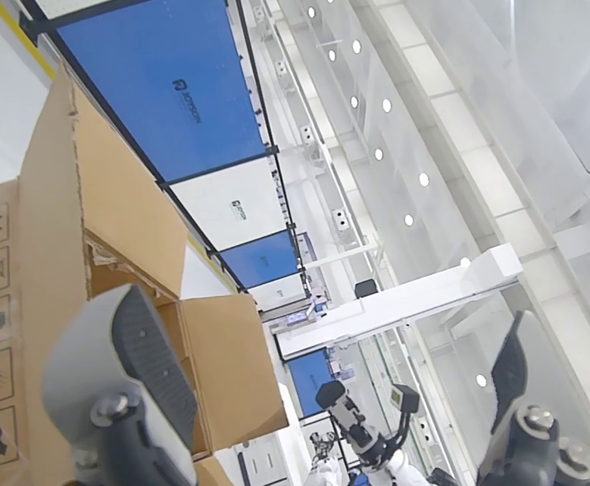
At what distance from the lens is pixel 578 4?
11.620 feet

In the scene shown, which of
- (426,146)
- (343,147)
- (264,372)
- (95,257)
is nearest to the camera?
(95,257)

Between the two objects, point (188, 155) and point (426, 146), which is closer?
point (188, 155)

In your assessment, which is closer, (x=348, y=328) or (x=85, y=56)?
(x=85, y=56)

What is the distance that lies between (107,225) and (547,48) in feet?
17.05

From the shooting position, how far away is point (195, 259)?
3968 mm

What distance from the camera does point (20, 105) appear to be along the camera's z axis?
181.7 centimetres

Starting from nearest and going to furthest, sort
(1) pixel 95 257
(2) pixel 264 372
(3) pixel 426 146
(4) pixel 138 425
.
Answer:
(4) pixel 138 425 < (1) pixel 95 257 < (2) pixel 264 372 < (3) pixel 426 146

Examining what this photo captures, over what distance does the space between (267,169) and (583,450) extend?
11.288ft

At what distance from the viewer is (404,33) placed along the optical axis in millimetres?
5751

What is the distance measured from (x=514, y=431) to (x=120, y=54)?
2.77m

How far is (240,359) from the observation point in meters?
0.55

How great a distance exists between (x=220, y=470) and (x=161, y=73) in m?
2.58

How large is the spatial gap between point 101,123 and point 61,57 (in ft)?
7.97

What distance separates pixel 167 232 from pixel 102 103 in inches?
96.99

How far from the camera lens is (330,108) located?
314.33 inches

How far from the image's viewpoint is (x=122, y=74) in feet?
8.04

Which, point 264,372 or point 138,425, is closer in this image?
point 138,425

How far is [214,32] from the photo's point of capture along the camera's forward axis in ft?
7.74

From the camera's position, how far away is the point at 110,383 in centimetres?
8.1

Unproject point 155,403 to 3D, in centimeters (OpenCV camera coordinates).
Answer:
(-3.4, 3.8, 8.5)

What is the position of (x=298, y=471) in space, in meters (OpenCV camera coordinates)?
(0.007, 1.136, 1.666)

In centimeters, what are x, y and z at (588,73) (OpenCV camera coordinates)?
(308.1, -182.4, 366.2)
